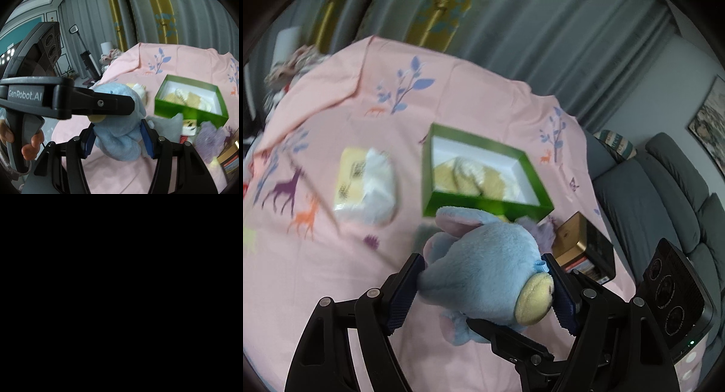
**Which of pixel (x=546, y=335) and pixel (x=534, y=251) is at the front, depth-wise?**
Pixel (x=534, y=251).

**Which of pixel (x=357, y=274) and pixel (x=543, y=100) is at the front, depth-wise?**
Pixel (x=357, y=274).

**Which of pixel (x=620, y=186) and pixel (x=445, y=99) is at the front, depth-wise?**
Pixel (x=445, y=99).

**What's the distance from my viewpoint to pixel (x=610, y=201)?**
80.0 cm.

